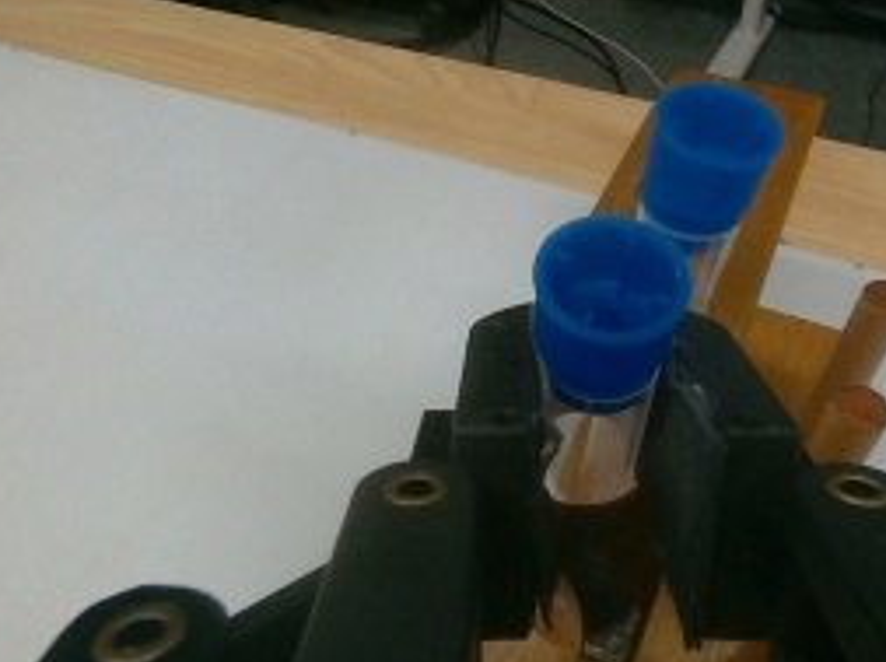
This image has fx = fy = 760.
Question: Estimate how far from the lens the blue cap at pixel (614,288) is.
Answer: The camera is 0.074 metres from the blue cap at pixel (614,288).

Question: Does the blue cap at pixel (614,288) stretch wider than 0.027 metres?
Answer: no

